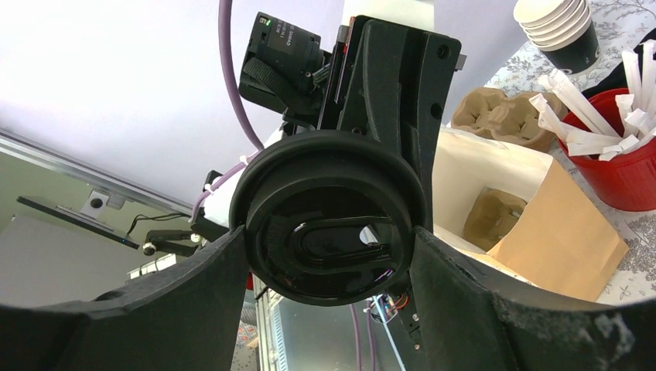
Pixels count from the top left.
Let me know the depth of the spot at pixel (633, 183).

Approx. 41.8 centimetres

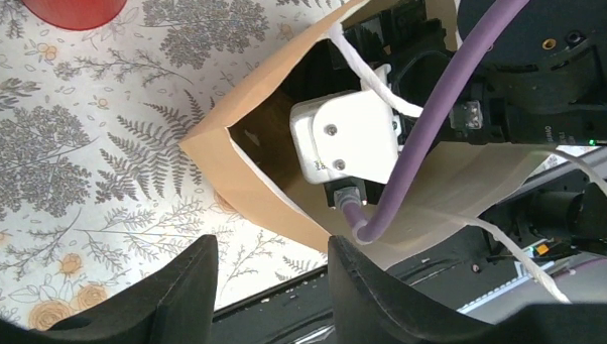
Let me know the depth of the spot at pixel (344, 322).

Approx. 11.1 centimetres

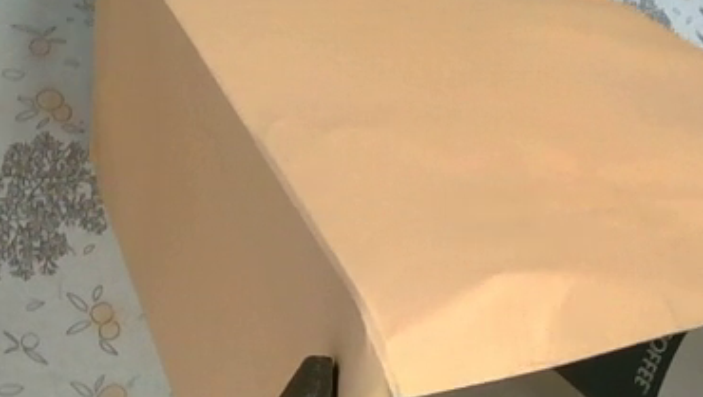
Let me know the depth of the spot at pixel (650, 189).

Approx. 17.9 centimetres

